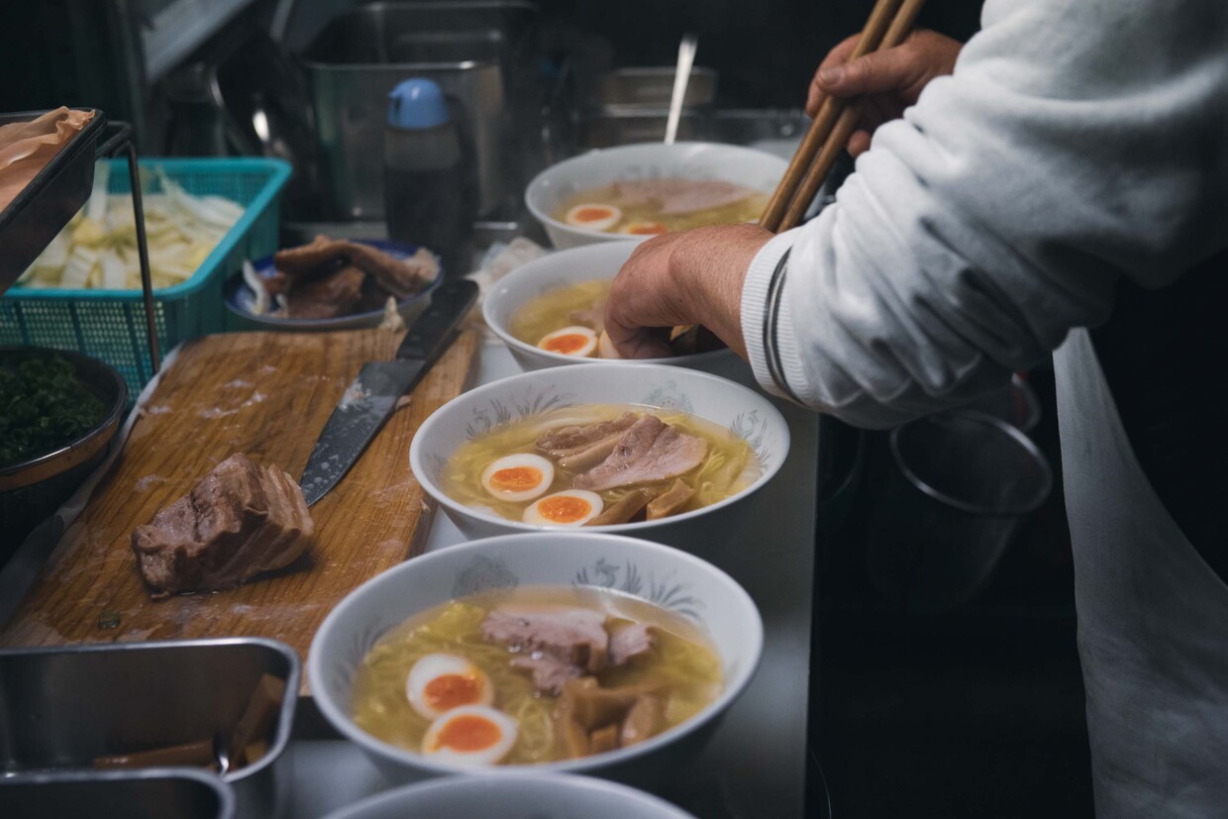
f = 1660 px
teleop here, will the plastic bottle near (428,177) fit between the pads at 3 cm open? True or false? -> False
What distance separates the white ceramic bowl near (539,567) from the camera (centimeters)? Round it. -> Its depth is about 84 cm.
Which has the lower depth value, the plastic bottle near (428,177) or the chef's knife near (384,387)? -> The chef's knife is nearer.
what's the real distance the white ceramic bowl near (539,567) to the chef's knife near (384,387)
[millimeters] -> It comes to 261 mm.
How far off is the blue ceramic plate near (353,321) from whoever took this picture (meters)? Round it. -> 1.15 m.
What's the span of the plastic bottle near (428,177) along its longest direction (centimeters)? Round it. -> Estimated 15 cm.
